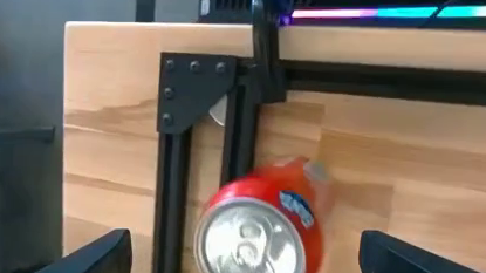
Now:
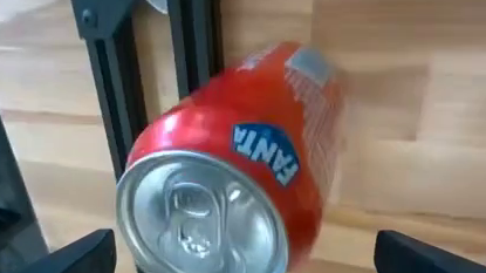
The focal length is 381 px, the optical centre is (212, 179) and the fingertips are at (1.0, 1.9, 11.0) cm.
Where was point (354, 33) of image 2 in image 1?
[346, 157]
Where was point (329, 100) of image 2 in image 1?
[328, 196]
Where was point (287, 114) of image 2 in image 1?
[307, 191]
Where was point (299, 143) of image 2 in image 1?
[313, 208]
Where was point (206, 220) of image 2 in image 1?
[255, 246]
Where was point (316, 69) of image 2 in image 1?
[321, 174]
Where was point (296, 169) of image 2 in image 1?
[312, 221]
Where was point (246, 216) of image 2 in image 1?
[281, 244]
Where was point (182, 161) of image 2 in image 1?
[248, 206]
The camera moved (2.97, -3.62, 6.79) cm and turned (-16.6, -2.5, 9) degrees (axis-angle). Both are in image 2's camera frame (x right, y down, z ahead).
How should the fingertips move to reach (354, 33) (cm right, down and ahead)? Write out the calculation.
In image 1: (346, 157)
Lens distortion: small, but the shift is too small to rely on once the turn is undone
Depth by eye ≈ 17.8 cm
Right of the camera = (x - centre x) * depth / focal length = (354 - 212) * 17.8 / 381 = 6.6 cm
Down from the camera = (y - centre y) * depth / focal length = (33 - 179) * 17.8 / 381 = -6.8 cm
Offset = (right, down, depth) - fingertips = (6.6, -6.8, 17.8) - (1.0, 1.9, 11.0) = (5.6, -8.7, 6.8) cm
If I closed now, would that point be between the fingertips? no
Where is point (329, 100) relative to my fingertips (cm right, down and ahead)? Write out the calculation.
In image 1: (328, 196)
Lens distortion: small
With the camera's turn undone = (328, 196) rotated by (16.6, 2.5, -9) degrees = (343, 62)
Shift in y = 62 - 100 = -38 px
Pixels from centre = 62 - 179 = -117 px
Depth = (focal length * move down - pixels from centre * move ahead) / shift = (381 * (-3.62) - (-117) * 6.79) / (-38) = (-1379.22 - (-794.43)) / (-38) = -584.79 / (-38) = 15.4 cm
Right of the camera = (x - centre x) * depth / focal length = (329 - 212) * 15.4 / 381 = 4.7 cm
Down from the camera = (y - centre y) * depth / focal length = (100 - 179) * 15.4 / 381 = -3.2 cm
Offset = (right, down, depth) - fingertips = (4.7, -3.2, 15.4) - (1.0, 1.9, 11.0) = (3.7, -5.1, 4.4) cm
If I closed now, would that point be between the fingertips? no
